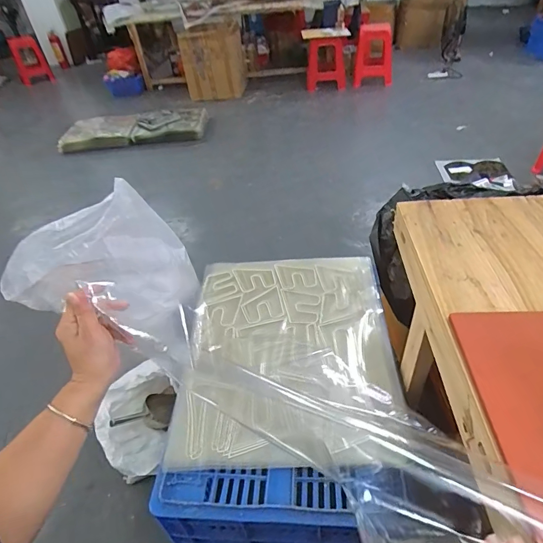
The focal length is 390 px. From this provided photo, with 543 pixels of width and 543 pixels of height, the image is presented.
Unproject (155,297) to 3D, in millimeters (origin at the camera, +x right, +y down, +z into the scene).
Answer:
(-314, 69, 1064)

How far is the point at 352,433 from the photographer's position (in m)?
0.731

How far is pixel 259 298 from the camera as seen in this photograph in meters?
1.016

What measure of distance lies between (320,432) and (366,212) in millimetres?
1469

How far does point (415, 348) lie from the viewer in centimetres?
73.5

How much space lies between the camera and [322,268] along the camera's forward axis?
1069 mm

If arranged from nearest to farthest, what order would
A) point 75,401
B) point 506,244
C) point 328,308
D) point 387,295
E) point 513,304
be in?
point 75,401 < point 513,304 < point 506,244 < point 328,308 < point 387,295

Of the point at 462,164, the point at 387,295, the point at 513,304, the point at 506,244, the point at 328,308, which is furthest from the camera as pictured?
the point at 462,164

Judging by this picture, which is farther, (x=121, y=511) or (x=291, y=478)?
(x=121, y=511)

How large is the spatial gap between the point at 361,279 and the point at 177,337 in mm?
531

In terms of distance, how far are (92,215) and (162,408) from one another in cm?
56.0

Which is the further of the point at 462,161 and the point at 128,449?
the point at 462,161

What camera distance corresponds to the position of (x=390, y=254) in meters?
1.113

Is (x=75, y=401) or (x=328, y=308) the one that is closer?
(x=75, y=401)

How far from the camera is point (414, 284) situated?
0.707 meters

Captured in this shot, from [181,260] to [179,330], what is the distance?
237mm

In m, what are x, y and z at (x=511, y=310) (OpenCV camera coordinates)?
(0.360, 0.058, 0.571)

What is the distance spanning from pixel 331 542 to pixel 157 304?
0.683 m

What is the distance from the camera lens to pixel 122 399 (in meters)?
1.097

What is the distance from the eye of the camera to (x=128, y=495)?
112.0 centimetres

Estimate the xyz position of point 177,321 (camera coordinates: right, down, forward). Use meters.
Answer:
(-0.262, 0.141, 1.094)

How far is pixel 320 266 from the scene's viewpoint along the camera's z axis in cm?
107.2

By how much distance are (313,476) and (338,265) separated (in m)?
0.557
